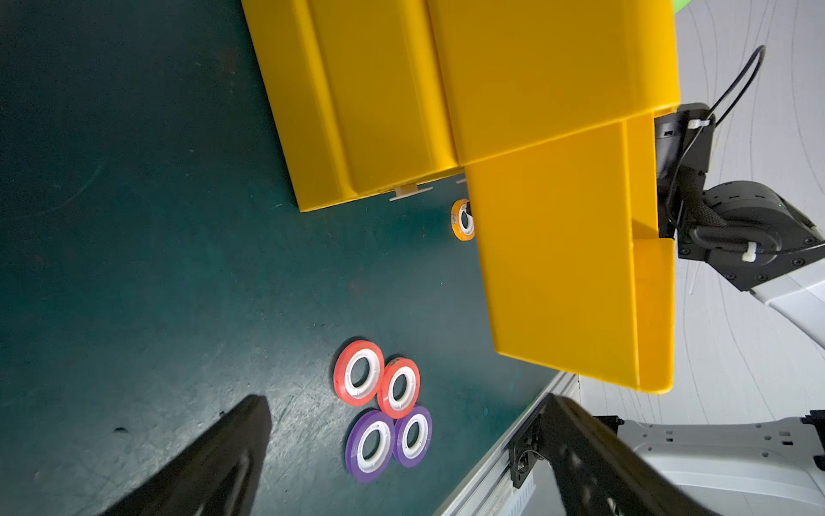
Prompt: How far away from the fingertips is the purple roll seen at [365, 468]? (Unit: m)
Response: I'd put it at 0.212 meters.

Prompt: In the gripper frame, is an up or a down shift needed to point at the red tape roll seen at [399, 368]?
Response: It's down in the gripper's frame.

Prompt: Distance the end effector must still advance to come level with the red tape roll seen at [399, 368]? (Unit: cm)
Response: 14.5 centimeters forward.

